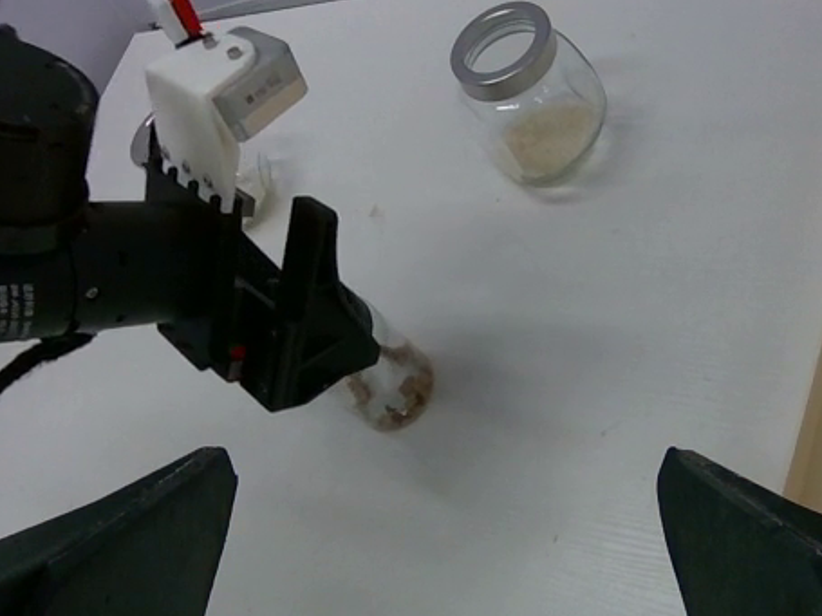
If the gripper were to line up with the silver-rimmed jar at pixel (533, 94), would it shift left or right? right
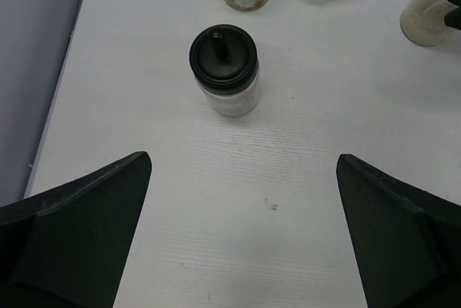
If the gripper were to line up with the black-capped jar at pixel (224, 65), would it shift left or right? left
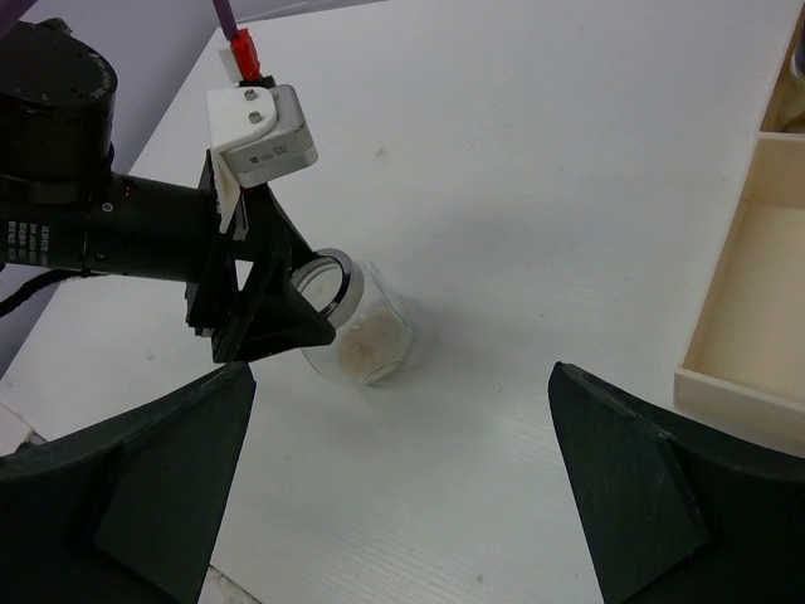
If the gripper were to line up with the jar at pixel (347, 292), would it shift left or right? left
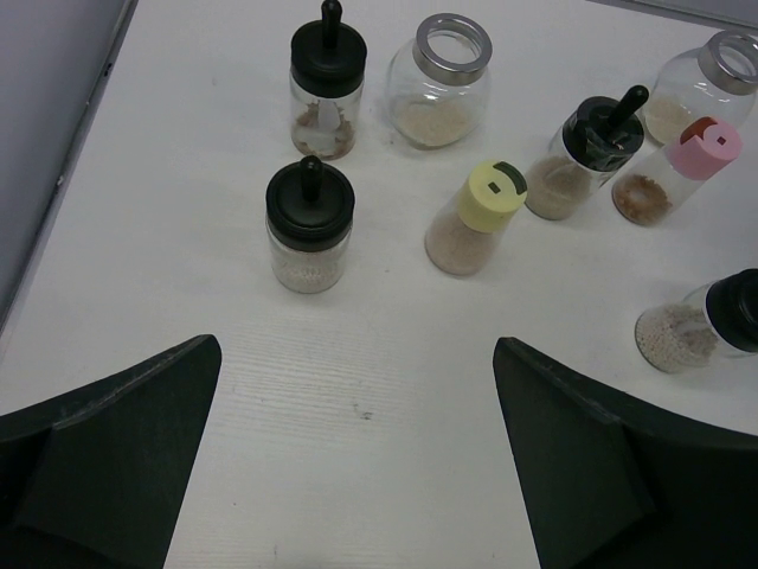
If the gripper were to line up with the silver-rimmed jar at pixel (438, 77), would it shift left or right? right
